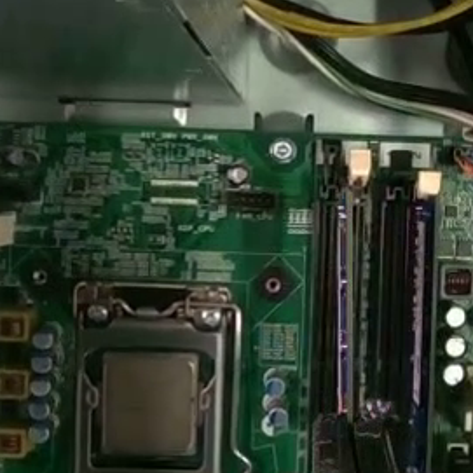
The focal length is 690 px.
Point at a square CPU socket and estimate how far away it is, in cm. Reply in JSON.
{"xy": [149, 390], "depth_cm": 21.7}
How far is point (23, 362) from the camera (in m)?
0.220
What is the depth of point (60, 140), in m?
0.224
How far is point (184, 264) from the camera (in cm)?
22.4
